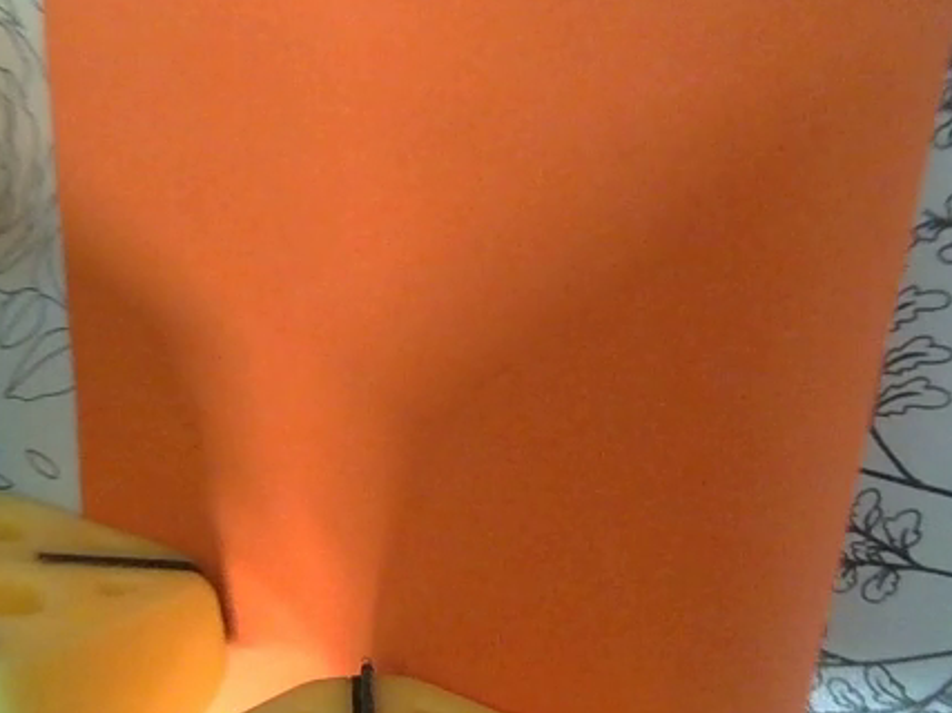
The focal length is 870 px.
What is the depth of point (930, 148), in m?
0.07
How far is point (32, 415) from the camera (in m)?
0.12
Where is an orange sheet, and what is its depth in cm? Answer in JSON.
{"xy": [491, 177], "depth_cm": 8.4}
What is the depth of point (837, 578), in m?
0.09
